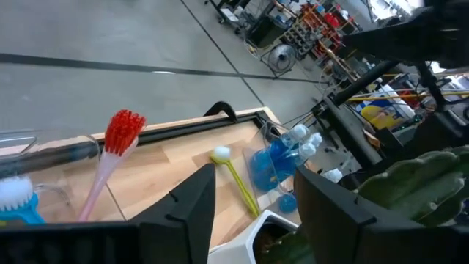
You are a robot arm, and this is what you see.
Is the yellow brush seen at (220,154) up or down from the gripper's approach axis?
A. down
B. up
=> A
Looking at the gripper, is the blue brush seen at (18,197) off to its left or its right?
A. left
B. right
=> A
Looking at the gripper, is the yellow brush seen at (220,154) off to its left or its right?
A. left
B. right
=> A
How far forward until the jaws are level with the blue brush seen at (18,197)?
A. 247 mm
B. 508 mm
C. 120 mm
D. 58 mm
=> C
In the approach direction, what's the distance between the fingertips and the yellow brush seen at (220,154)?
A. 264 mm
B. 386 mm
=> B
